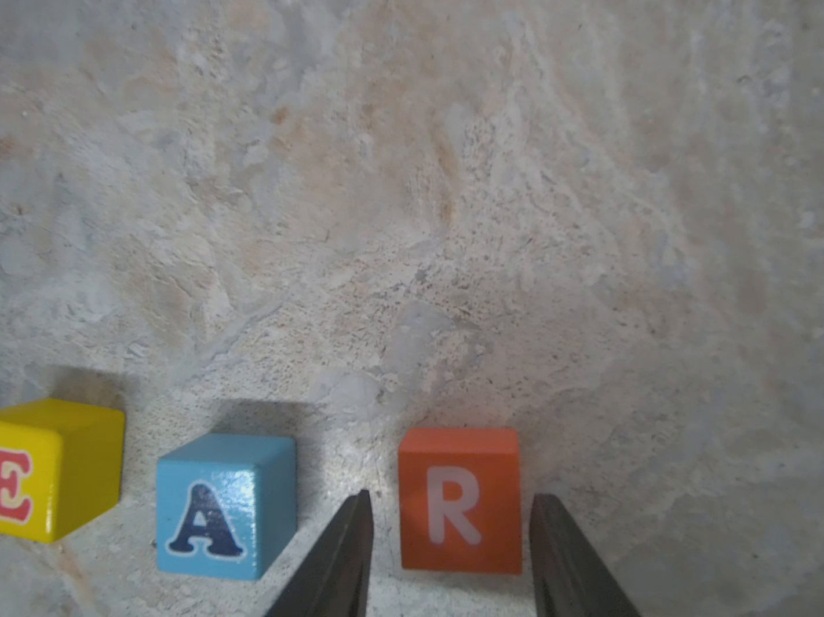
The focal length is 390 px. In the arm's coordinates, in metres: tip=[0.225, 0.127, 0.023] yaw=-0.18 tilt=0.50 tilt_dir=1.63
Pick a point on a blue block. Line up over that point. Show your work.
Blue block: pixel (226, 483)
Where the gripper would land: (453, 512)
Offset right in the picture ≈ -0.058 m
Offset up in the picture ≈ 0.005 m
Picture right, in the arm's axes = (cos(yaw), sin(yaw)) = (cos(-0.18), sin(-0.18)) = (0.984, -0.179)
Picture up, in the arm's axes = (-sin(yaw), cos(yaw)) = (0.179, 0.984)
Move = offset right * picture right + offset up * picture up = -0.058 * (0.984, -0.179) + 0.005 * (0.179, 0.984) = (-0.056, 0.015) m
New position = tip + move = (0.225, 0.127) + (-0.056, 0.015) = (0.169, 0.142) m
Distance to move = sqrt((-0.056)^2 + 0.015^2) = 0.058 m
Already lined up (within 0.02 m)? 0.058 >= 0.02, so no
